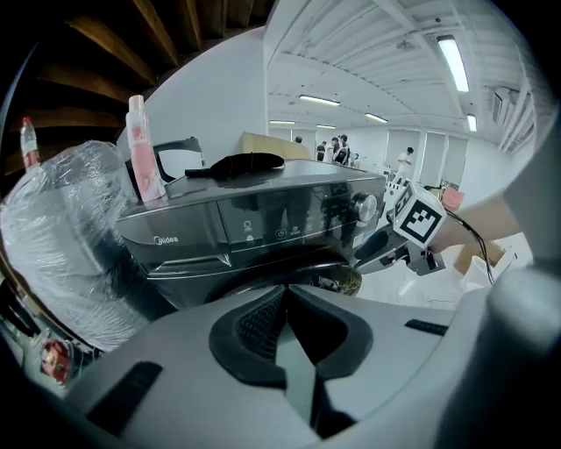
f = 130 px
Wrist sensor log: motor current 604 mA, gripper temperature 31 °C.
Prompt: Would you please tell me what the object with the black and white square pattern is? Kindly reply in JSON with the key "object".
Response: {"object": "a cube with a fiducial marker on its face"}

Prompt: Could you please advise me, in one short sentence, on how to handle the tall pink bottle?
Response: Please grip it gently around the middle and keep it upright so that it doesn't tip over.

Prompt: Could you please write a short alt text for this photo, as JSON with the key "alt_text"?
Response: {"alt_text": "Fisheye view past a gripper's dark fingers towards a dark front-loading appliance in a bright white room, with people in the background."}

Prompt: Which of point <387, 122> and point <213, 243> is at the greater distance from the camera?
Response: point <387, 122>

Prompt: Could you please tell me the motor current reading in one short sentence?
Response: The motor current reading is 604 mA.

